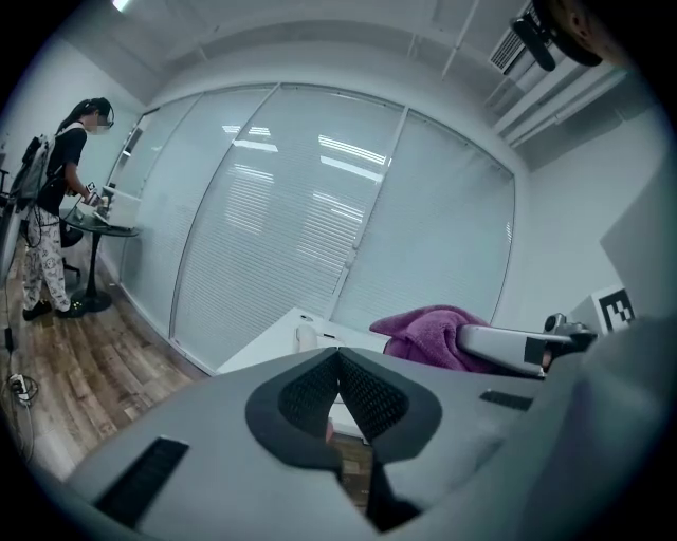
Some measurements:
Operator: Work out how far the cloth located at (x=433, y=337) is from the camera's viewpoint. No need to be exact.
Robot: Estimated at 11 centimeters.
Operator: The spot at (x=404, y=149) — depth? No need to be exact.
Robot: Around 87 centimeters.
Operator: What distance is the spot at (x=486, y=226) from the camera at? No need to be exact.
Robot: Estimated at 86 centimeters.
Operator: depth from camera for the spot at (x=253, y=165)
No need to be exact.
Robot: 87 centimeters, roughly.
